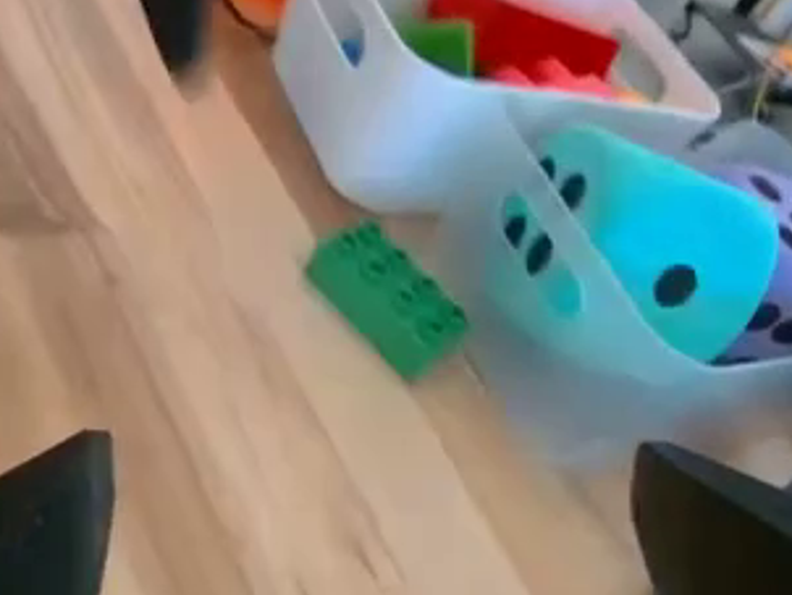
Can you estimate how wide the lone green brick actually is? 1.5 inches
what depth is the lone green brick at 13.1 inches
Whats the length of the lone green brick 2.7 inches
